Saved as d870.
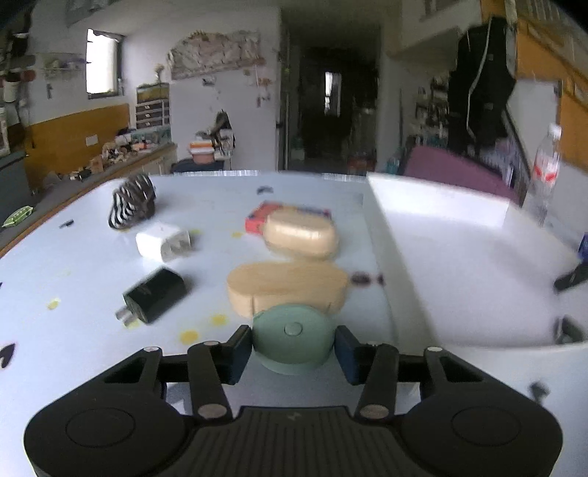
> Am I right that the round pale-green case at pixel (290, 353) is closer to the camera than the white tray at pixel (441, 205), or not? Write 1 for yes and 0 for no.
1
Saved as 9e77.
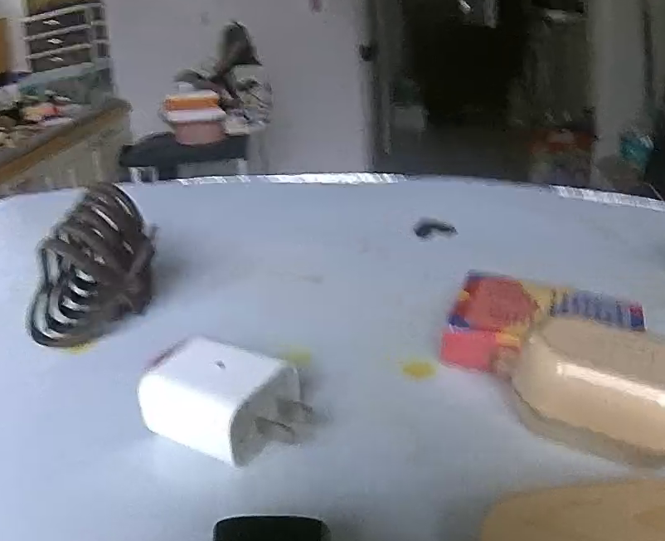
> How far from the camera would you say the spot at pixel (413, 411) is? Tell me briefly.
Looks like 22.5 cm.
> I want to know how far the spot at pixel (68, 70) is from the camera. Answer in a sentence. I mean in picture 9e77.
I'd say 240.8 cm.
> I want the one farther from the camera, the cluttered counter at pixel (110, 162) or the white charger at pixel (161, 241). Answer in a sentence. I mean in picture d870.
The cluttered counter is the farther one.
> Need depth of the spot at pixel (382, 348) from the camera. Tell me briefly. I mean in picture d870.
Depth: 9.6 cm.
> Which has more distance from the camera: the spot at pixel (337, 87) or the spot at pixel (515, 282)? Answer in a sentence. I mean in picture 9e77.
The spot at pixel (337, 87) is farther.
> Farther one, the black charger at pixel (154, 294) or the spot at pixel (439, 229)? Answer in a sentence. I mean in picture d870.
I'd go with the spot at pixel (439, 229).
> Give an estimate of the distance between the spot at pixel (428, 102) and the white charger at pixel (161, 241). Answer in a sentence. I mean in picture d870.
That's roughly 191.6 cm.
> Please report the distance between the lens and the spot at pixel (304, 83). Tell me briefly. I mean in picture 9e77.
Close to 254.0 cm.
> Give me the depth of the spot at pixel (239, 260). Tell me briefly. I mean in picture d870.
Looks like 25.6 cm.
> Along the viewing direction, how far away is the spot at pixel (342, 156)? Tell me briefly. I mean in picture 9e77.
265.6 cm.
